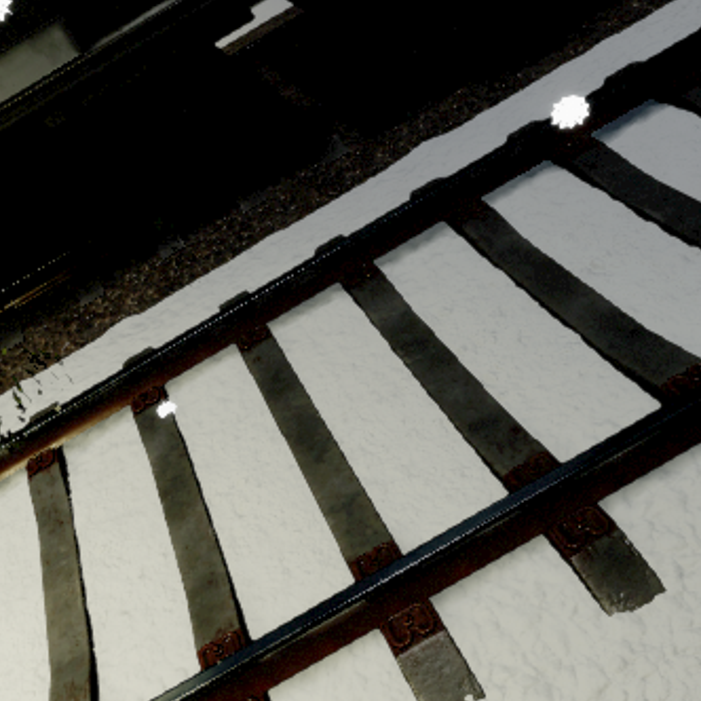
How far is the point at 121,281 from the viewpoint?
17.9 ft

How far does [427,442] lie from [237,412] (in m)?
1.18

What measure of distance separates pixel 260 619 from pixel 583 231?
108 inches

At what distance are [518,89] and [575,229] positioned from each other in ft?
6.53

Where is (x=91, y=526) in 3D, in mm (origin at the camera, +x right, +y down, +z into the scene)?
(-1479, 1006, 3654)

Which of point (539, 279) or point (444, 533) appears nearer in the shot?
point (444, 533)

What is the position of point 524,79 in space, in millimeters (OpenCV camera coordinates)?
(1317, -2091, 5576)

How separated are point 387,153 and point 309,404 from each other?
8.62 ft

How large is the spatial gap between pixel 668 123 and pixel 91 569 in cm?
426

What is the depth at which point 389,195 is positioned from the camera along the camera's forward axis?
4.98 meters

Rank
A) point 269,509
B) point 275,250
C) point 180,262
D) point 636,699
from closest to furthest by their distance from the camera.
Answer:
point 636,699, point 269,509, point 275,250, point 180,262

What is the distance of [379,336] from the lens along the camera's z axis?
3928mm

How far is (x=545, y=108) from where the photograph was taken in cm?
506

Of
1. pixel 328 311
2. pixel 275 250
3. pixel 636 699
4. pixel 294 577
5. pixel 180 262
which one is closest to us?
pixel 636 699

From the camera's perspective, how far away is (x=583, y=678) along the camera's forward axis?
241cm

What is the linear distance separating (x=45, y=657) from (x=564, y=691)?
2.42m

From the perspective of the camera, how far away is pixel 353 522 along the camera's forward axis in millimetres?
3072

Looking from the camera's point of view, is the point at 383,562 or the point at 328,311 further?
the point at 328,311

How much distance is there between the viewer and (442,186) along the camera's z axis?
4260 millimetres

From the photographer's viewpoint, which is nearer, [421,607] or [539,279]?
[421,607]

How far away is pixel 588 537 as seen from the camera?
105 inches

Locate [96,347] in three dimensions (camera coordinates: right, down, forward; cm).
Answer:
(-197, -2, 504)

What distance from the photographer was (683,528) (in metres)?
2.68
